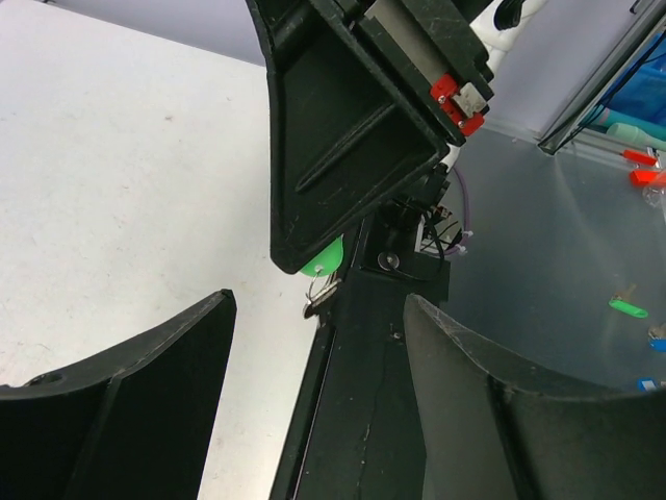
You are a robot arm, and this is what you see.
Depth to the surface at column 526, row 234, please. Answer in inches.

25.0

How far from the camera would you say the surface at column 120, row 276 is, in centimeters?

50.3

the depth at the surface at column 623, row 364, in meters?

0.547

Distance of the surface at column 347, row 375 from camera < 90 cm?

yes

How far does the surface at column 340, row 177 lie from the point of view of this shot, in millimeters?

151

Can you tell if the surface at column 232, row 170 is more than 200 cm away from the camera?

no

